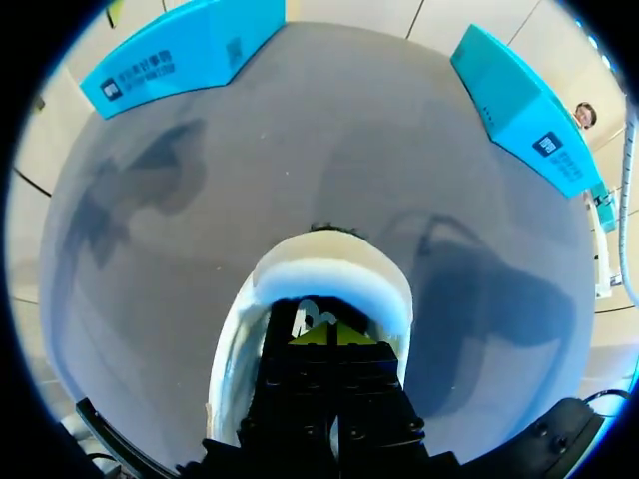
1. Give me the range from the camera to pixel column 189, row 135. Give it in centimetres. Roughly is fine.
It's roughly 18 centimetres from the lens.
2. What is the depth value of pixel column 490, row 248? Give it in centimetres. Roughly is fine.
Looks like 19 centimetres.
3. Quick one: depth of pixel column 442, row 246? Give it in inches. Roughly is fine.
7 inches.
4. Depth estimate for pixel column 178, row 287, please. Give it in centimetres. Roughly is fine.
It's about 15 centimetres away.
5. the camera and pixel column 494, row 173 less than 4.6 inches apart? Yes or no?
no
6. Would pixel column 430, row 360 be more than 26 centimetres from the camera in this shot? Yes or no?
no
